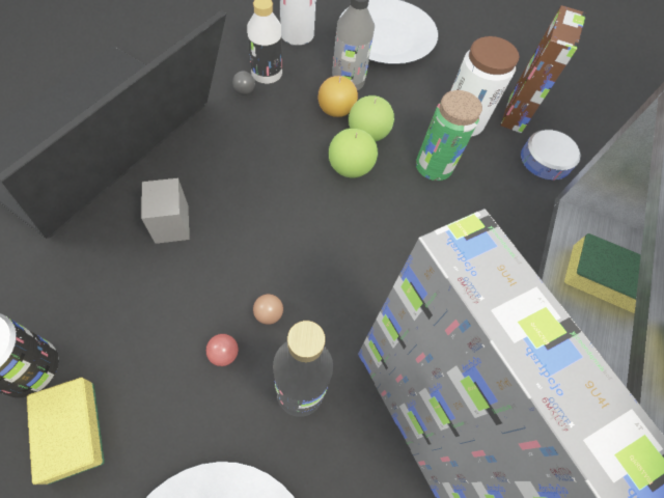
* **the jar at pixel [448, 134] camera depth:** 641 mm
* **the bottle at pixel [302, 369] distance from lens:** 388 mm
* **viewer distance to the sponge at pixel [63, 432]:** 482 mm
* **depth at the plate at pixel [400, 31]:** 908 mm
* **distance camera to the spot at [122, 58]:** 799 mm
